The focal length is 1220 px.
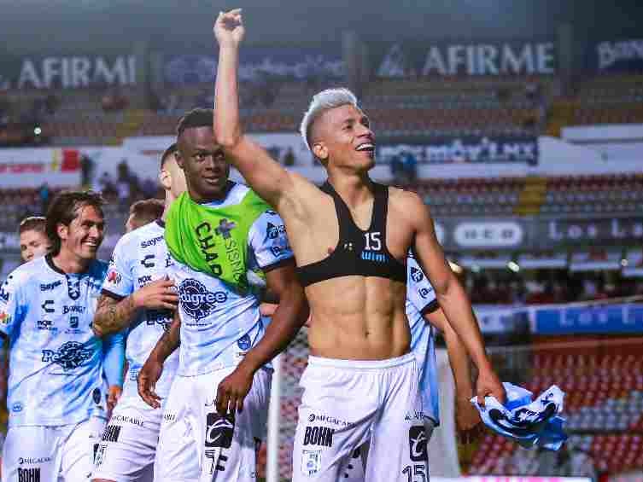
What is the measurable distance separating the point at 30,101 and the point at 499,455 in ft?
77.1

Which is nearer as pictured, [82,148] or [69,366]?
[69,366]

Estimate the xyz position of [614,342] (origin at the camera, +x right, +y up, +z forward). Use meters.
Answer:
(4.68, -1.62, 19.56)

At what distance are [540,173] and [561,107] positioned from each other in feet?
13.0

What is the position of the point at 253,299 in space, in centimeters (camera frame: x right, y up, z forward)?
(-29, -25, 525)

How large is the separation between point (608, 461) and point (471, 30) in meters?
21.5

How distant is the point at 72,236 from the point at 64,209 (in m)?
0.16

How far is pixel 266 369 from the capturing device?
515 centimetres

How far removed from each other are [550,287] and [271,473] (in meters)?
18.5

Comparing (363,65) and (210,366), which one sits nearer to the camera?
(210,366)

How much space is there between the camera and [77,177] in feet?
110

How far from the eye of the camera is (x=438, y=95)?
120 ft

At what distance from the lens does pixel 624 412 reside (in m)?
20.0

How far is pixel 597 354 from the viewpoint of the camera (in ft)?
75.2

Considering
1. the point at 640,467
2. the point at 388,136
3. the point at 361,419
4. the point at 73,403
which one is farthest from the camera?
the point at 388,136

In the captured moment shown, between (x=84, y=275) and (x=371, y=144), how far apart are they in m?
2.64

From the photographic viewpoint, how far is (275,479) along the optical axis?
30.9ft

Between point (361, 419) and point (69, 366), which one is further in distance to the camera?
point (69, 366)

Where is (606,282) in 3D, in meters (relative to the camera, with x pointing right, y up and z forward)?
(6.41, -0.94, 27.51)

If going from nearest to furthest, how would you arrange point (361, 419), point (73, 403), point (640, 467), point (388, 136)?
1. point (361, 419)
2. point (73, 403)
3. point (640, 467)
4. point (388, 136)

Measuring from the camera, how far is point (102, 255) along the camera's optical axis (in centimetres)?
2654

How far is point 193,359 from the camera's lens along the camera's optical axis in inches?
205

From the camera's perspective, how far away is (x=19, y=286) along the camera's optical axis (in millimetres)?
6852
